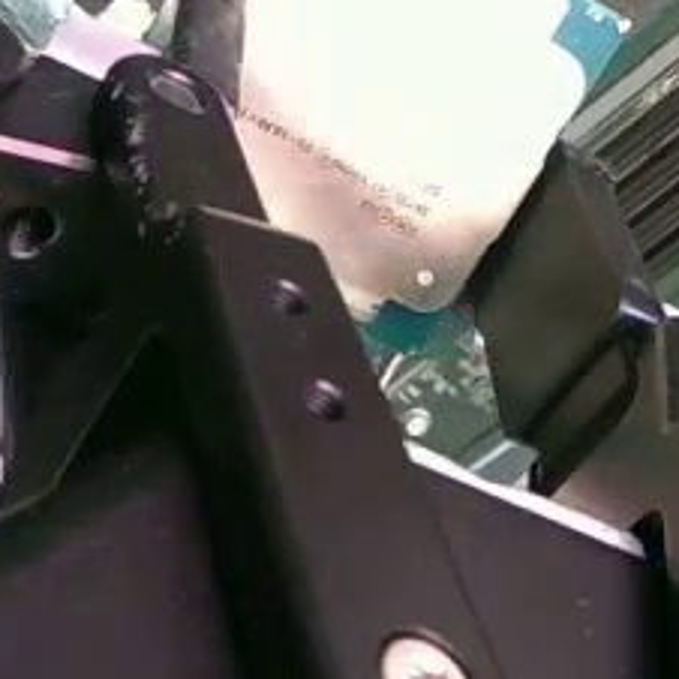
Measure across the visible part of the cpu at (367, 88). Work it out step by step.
Physical span ≈ 4.1 cm
Edge pixels: (245, 14), (530, 186)
Apparent span = √((530 - 245)² + (186 - 14)²) = 333 px
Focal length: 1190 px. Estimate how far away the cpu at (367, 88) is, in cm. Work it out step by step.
Distance = focal length × physical span / apparent span = 1190 × 4.1 / 333 = 14.7 cm
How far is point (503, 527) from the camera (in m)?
0.088
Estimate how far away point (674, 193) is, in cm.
28.9
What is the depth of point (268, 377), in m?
0.077
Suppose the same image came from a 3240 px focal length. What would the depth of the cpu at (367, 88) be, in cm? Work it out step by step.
Distance = focal length × physical span / apparent span = 3240 × 4.1 / 333 = 39.9 cm
